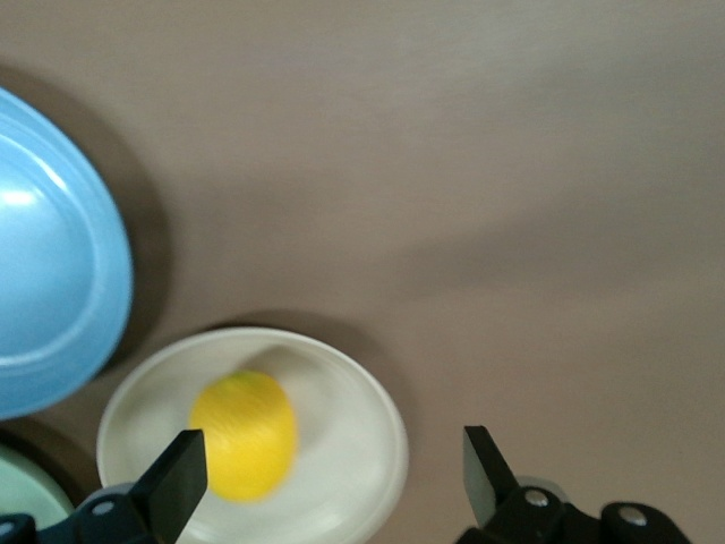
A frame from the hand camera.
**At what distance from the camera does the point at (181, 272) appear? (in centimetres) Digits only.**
26.6

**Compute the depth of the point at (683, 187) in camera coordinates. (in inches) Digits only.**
10.8

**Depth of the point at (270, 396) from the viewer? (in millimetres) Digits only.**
264

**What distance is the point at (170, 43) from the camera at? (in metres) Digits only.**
0.228

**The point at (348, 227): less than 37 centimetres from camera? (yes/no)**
yes

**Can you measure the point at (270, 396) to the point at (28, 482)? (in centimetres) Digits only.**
17.2

